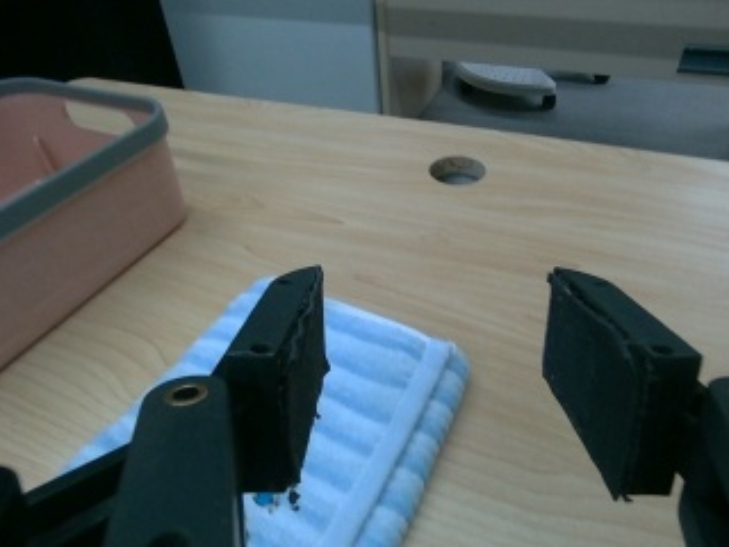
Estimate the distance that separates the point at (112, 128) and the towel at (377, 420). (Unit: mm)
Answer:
363 millimetres
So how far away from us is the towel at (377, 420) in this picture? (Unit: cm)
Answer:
23 centimetres
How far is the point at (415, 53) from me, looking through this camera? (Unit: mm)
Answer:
1406 millimetres
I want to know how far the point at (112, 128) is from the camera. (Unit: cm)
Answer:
44 centimetres
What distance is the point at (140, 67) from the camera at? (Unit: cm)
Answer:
149 centimetres
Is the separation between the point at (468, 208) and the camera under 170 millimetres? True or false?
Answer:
false
